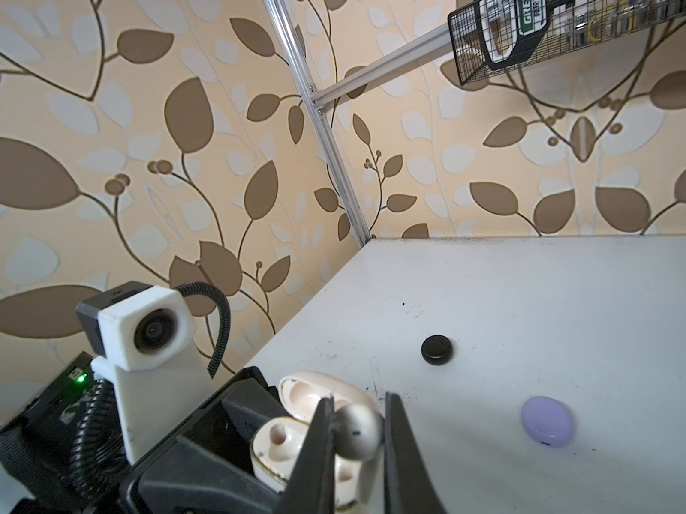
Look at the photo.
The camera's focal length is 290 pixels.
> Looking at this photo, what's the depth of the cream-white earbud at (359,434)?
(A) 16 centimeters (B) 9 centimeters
B
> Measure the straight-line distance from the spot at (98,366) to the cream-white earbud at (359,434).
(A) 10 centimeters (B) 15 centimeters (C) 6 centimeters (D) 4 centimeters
B
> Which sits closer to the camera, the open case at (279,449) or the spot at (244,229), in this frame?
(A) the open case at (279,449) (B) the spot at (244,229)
A
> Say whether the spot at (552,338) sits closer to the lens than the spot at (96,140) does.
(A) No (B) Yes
B
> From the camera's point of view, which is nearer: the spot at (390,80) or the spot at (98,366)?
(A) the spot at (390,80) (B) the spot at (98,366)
B
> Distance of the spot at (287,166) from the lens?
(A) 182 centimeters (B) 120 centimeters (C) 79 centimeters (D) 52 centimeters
C
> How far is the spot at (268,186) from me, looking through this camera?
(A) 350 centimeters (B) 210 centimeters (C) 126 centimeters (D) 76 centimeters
D
